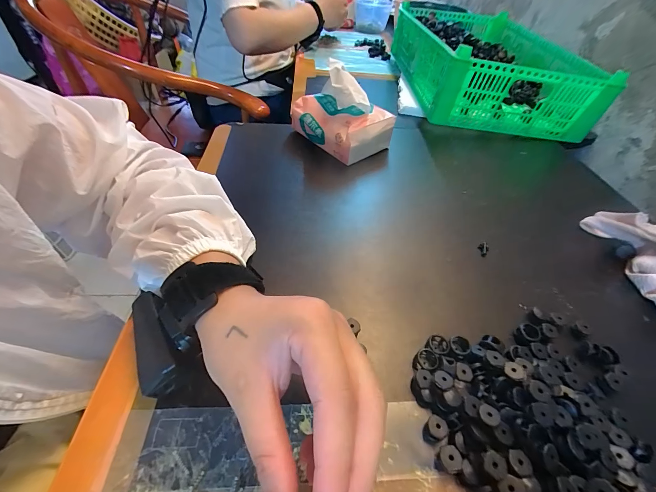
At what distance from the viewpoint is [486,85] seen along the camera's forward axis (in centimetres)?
44.8

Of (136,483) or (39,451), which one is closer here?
(136,483)

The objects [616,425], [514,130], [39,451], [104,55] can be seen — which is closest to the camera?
[616,425]

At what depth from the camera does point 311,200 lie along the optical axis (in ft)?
1.160

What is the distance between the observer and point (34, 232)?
195mm

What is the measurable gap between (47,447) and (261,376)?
0.259 meters

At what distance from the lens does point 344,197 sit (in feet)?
1.199

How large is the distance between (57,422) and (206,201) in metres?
0.248

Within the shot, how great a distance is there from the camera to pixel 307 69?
2.270ft

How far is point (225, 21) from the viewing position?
25.06 inches

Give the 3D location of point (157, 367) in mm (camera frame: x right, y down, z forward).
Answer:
(-109, 78, 180)

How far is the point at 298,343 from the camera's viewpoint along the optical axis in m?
0.132

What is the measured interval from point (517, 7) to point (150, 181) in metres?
1.026

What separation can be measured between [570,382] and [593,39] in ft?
2.286

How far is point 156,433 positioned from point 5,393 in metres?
0.105

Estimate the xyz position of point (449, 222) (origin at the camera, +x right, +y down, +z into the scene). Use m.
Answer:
(0.148, -0.029, 0.344)

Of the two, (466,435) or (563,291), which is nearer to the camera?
(466,435)

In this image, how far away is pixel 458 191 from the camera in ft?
1.268

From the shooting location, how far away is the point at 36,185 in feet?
0.693

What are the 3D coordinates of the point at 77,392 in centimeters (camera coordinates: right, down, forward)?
(-22.3, 13.0, 25.0)

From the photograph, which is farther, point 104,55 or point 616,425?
point 104,55

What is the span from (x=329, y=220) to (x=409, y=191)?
0.126 m

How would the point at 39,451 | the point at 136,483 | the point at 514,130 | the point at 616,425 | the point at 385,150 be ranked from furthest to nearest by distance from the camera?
the point at 514,130 > the point at 385,150 > the point at 39,451 > the point at 616,425 > the point at 136,483
